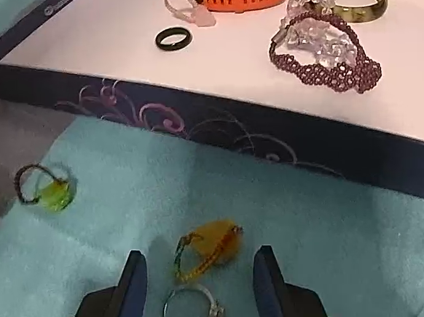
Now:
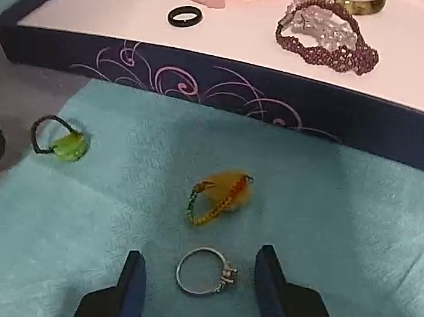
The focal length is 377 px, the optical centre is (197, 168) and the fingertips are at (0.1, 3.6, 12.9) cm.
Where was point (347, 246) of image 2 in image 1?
[347, 294]
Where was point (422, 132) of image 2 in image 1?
out of view
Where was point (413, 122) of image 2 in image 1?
[420, 155]
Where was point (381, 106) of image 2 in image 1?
[384, 139]
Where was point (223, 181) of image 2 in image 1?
[211, 233]
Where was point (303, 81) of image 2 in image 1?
[295, 116]
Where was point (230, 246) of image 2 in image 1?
[219, 293]
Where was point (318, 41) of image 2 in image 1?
[315, 57]
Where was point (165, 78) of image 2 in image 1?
[149, 115]
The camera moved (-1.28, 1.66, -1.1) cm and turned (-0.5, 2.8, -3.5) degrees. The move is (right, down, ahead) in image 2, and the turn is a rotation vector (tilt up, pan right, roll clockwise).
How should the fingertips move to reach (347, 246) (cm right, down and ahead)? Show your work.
In image 1: (347, 294)
Lens distortion: too large to triangulate
Depth ≈ 12.8 cm
Right of the camera ≈ 5.5 cm
Down from the camera ≈ 2.8 cm
From the fingertips = (right, down, depth) - fingertips = (5.5, 2.8, 12.8) - (0.1, 3.6, 12.9) = (5.4, -0.8, -0.1) cm
Between the fingers? no
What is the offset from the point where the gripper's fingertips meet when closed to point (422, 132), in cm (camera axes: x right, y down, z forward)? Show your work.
In image 1: out of view, so can't triangulate
Depth ≈ 13.0 cm
Right of the camera ≈ 8.9 cm
Down from the camera ≈ -1.4 cm
From the fingertips = (right, down, depth) - fingertips = (8.9, -1.4, 13.0) - (0.1, 3.6, 12.9) = (8.8, -5.0, 0.1) cm
Between the fingers? no
